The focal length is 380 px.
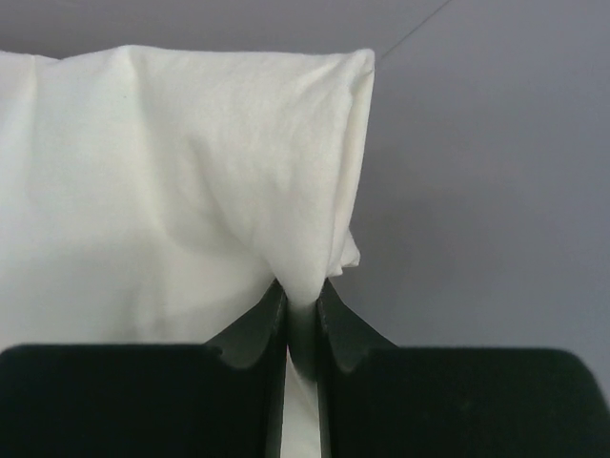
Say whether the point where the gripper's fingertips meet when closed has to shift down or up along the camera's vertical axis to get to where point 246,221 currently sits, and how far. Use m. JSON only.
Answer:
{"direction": "up", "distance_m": 0.024}

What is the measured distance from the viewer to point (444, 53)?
0.748ft

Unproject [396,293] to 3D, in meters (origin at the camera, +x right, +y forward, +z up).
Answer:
(0.071, 0.295, -0.047)

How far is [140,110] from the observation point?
164 mm

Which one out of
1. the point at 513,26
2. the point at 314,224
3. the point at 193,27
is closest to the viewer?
the point at 314,224

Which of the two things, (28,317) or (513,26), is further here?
(513,26)

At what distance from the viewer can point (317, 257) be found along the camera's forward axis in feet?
0.444

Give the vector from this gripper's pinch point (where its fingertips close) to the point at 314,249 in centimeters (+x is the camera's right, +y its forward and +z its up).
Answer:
(0.5, -1.2, 1.3)

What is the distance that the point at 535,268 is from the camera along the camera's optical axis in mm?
209

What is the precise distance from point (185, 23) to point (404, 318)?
252 mm

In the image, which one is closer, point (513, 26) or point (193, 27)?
point (513, 26)

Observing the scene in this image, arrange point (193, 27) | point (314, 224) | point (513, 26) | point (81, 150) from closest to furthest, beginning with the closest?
point (314, 224) < point (81, 150) < point (513, 26) < point (193, 27)

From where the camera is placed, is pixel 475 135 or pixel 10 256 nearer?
pixel 10 256

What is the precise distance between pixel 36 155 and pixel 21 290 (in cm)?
6.1

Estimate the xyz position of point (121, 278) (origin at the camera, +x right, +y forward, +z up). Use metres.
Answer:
(-0.083, 0.169, -0.020)

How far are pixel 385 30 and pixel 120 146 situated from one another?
0.176 metres

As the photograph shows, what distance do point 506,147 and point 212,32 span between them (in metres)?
0.184

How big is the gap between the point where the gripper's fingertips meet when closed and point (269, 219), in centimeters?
2.8

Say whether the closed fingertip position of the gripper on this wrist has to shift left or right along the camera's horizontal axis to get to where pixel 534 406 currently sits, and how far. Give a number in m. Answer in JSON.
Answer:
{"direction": "right", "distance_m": 0.020}

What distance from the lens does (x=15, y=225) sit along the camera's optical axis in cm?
16.5

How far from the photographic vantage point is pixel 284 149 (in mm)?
148

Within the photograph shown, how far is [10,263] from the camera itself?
0.539ft

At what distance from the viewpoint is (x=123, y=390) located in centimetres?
3.2

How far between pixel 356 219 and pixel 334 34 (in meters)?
0.143

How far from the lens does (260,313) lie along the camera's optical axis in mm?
101

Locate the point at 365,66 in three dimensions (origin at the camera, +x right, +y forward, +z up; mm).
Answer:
(24, 152, 68)

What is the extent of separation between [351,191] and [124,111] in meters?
0.106
